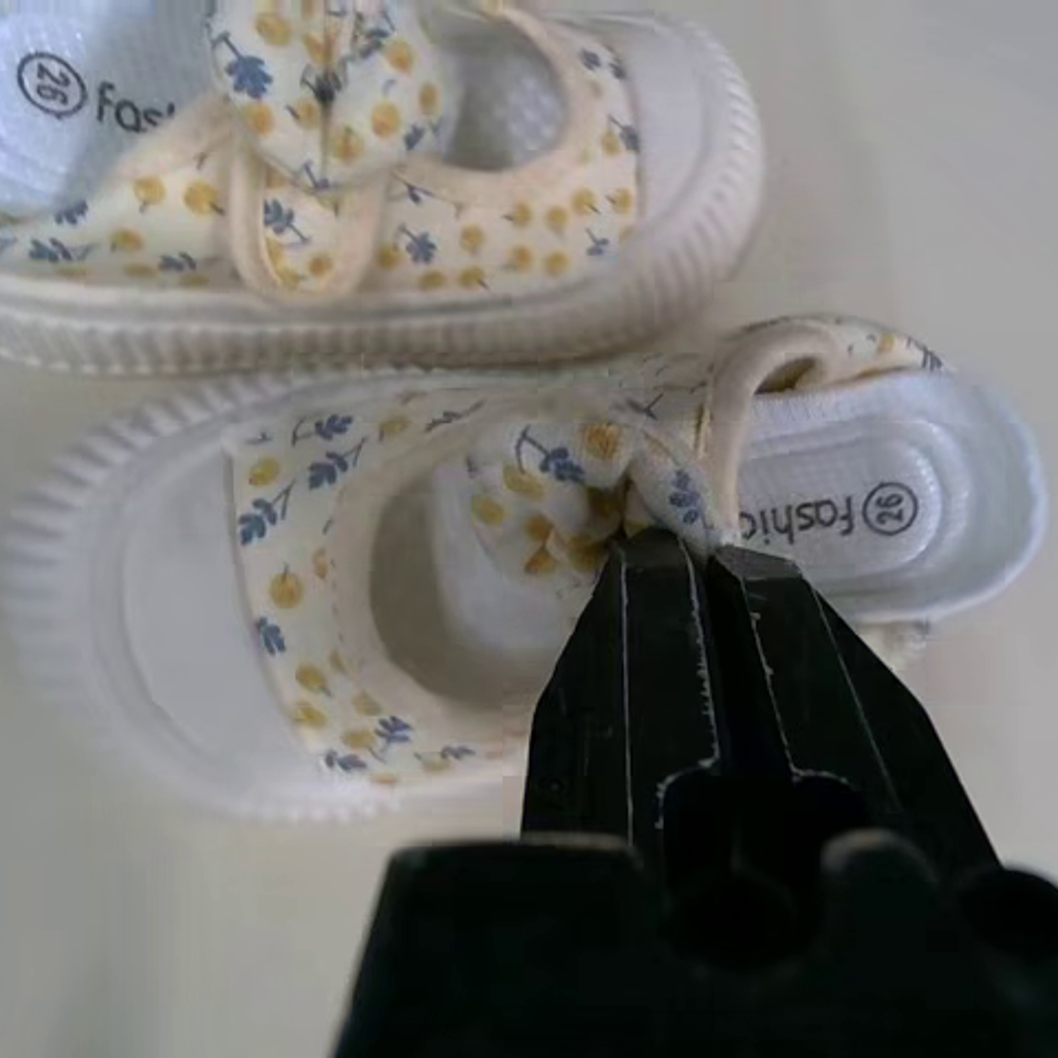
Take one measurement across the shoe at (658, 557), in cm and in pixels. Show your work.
Physical size ≈ 17.7 cm
Opposite edges: (13, 630), (1043, 515)
Size in pixels = √((1043 - 13)² + (630 - 515)²) = 1036 px
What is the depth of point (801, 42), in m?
0.25
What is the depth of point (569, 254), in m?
0.18
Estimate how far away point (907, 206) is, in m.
0.24
